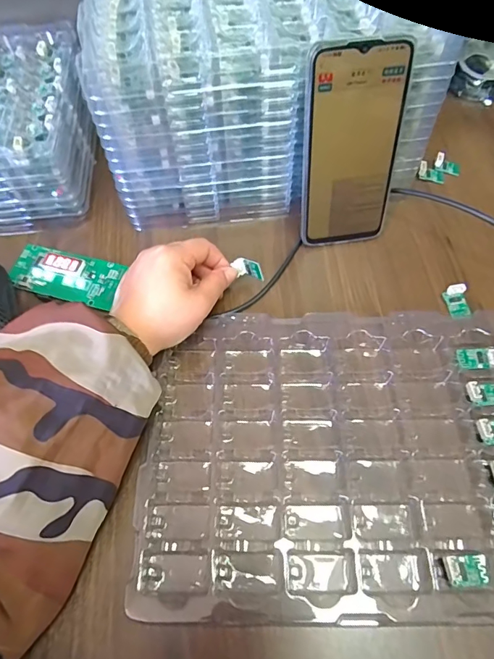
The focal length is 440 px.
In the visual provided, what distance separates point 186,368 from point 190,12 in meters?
0.277

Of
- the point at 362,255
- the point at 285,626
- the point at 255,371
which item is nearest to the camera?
the point at 285,626

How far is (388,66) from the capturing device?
30.7cm

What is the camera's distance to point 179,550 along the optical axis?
11.18 inches

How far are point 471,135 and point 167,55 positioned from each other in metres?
0.342

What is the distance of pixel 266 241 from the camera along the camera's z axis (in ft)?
1.368

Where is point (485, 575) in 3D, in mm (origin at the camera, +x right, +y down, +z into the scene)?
(150, 154, 276)

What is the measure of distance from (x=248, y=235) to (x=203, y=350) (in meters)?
0.127

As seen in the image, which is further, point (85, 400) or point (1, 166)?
point (1, 166)

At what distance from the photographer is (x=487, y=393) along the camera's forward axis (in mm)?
333

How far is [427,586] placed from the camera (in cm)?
26.8

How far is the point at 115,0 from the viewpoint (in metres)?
0.372

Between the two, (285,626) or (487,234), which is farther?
(487,234)

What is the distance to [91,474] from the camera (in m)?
0.271

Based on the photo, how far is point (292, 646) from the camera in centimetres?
26.4

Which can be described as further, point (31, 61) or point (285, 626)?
point (31, 61)

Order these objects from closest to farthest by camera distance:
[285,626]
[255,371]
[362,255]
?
[285,626] < [255,371] < [362,255]

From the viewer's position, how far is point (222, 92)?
335 millimetres

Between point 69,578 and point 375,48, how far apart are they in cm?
39.6

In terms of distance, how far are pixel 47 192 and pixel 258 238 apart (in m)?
0.203

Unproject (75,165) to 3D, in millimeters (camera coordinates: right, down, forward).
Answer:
(-161, -154, 412)

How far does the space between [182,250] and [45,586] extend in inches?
9.26

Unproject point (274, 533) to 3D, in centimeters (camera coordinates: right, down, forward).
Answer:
(1.8, 13.5, 29.1)
